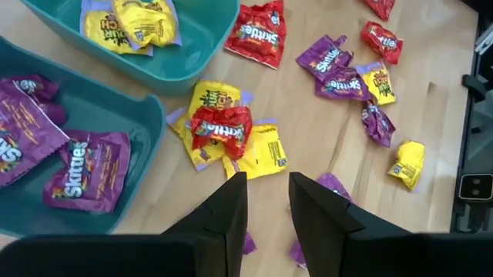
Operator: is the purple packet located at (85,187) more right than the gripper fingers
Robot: No
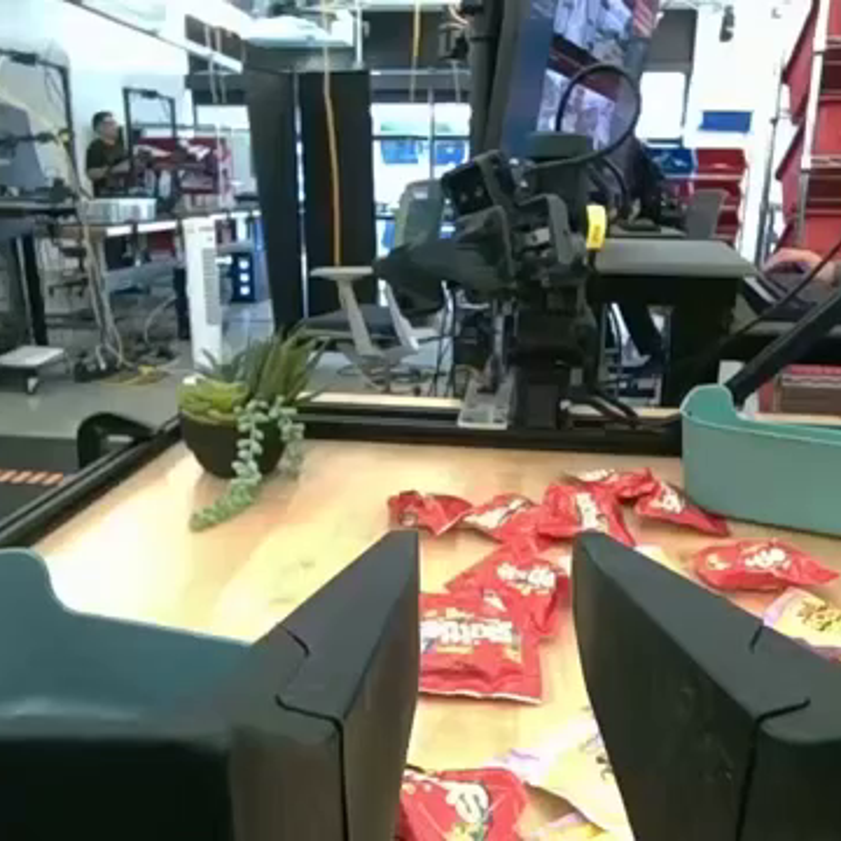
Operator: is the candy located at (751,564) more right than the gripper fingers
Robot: Yes
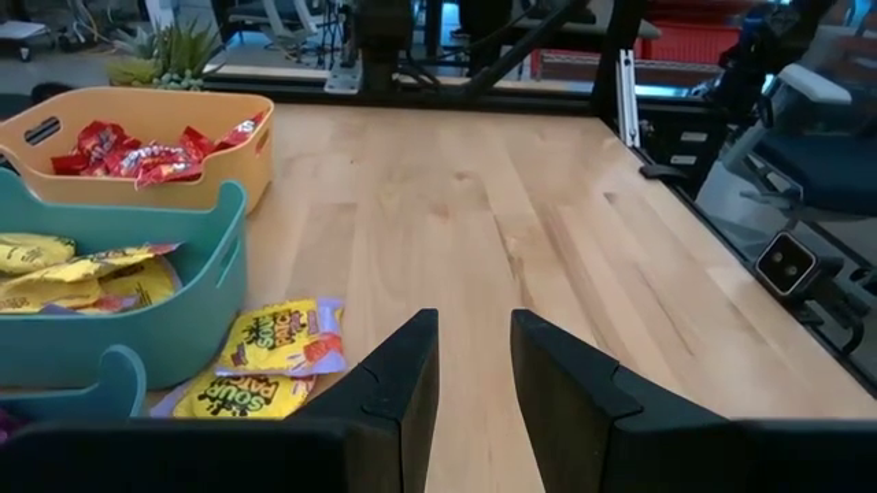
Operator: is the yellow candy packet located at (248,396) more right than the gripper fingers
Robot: No
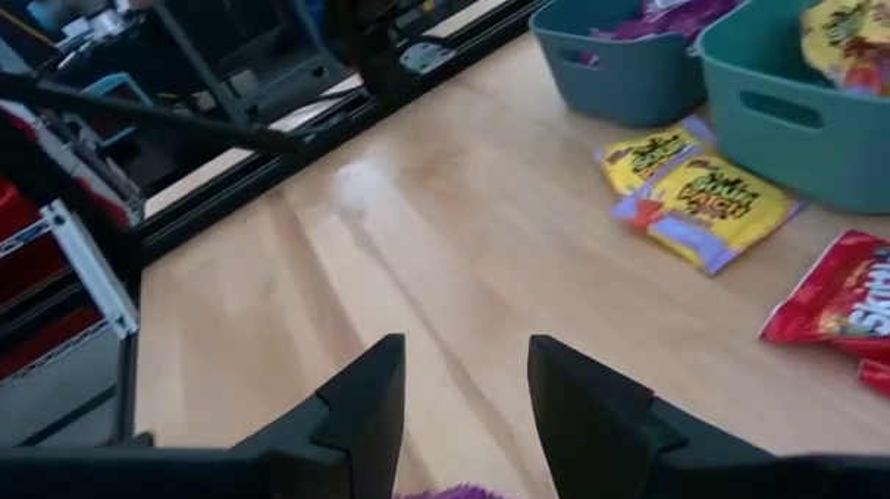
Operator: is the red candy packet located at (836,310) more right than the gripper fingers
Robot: Yes
